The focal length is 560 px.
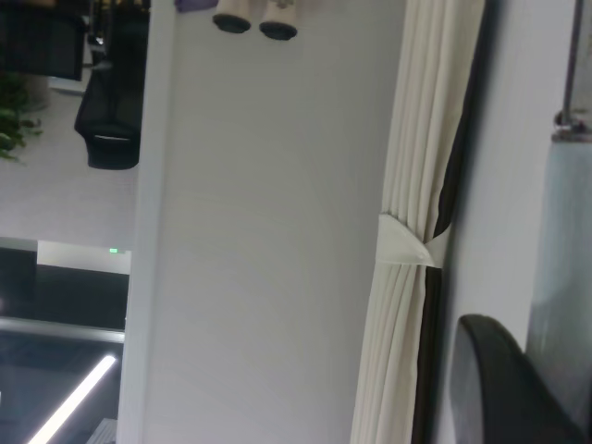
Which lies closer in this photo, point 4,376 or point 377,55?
point 377,55

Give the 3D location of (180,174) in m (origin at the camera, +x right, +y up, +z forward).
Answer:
(-0.334, 0.150, 1.563)

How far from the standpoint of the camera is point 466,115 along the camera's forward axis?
3.925 feet

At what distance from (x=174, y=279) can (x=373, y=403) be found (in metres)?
0.64

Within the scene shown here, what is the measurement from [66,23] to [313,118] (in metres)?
2.28

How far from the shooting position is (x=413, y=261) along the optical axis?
1.27 metres

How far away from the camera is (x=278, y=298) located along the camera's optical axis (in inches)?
60.60

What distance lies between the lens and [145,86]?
1570mm

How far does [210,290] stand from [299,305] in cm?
24.8

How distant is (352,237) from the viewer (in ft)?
4.96

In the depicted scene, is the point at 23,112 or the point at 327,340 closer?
the point at 327,340

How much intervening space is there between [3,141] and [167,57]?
175.29 inches

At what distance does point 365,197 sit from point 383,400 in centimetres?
53.4

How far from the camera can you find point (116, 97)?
11.341 ft

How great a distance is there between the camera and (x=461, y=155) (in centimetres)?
121.8

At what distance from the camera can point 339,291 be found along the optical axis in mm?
1519

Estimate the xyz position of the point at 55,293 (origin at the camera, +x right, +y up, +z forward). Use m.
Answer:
(-2.220, -0.588, 5.160)

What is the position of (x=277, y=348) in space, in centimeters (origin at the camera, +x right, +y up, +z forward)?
(-6.8, -32.6, 154.2)

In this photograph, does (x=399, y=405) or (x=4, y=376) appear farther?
(x=4, y=376)

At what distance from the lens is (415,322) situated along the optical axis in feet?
4.02

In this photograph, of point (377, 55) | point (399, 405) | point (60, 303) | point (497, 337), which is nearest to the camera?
point (497, 337)

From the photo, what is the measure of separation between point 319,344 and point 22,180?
464.5cm

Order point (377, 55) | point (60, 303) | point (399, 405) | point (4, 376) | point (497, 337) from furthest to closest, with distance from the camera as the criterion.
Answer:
point (60, 303)
point (4, 376)
point (377, 55)
point (399, 405)
point (497, 337)
